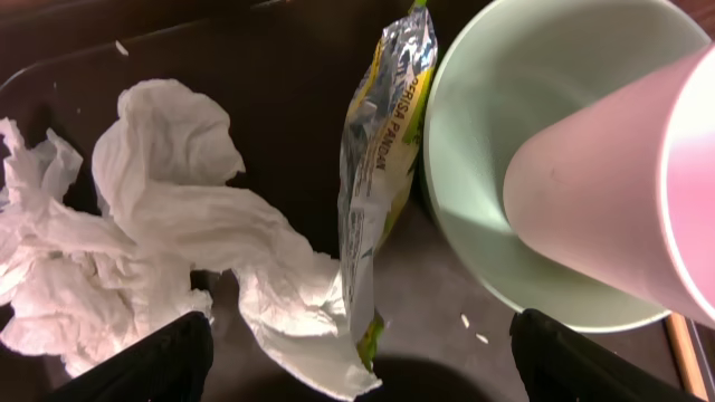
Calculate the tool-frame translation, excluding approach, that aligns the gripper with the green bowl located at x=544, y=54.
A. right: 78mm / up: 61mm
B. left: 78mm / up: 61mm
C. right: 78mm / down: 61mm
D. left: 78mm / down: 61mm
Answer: A. right: 78mm / up: 61mm
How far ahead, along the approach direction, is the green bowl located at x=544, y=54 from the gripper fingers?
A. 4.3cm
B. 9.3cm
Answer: B. 9.3cm
